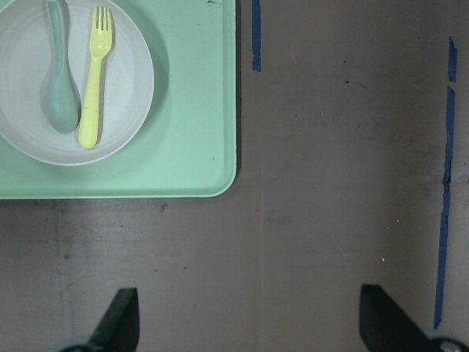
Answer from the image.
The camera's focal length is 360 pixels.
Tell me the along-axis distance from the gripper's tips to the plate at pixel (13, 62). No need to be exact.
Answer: Around 11 in forward.
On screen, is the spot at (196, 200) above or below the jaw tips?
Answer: In the camera image, the spot at (196, 200) is above the jaw tips.
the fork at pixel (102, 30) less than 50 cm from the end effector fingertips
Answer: yes
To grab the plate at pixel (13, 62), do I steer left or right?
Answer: For the plate at pixel (13, 62), it's left.
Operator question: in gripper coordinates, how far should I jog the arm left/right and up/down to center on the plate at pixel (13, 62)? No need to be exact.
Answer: Move the gripper 10 in left and 6 in up.
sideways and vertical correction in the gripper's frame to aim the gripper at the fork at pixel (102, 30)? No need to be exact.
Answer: To center the fork at pixel (102, 30) on the tool axis, the gripper moves 6 in left and 7 in up.
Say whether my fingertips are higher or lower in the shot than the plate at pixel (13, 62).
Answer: The fingertips are lower in the shot.
